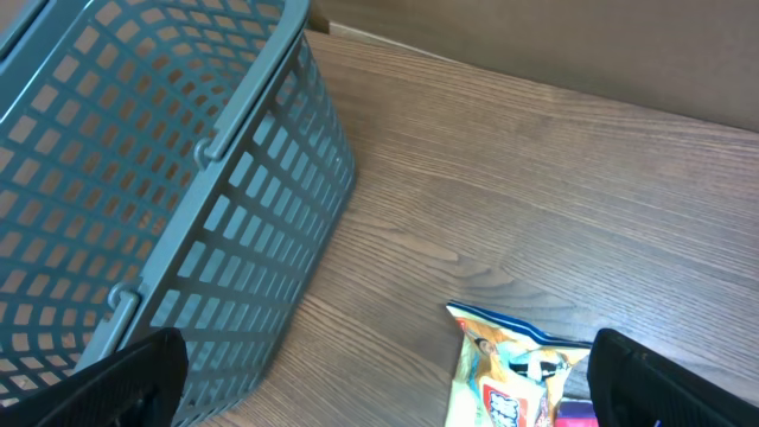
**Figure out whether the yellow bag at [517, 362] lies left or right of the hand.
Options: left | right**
right

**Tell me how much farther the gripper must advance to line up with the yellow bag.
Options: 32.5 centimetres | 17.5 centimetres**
17.5 centimetres

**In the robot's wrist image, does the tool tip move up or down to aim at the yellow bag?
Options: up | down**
down

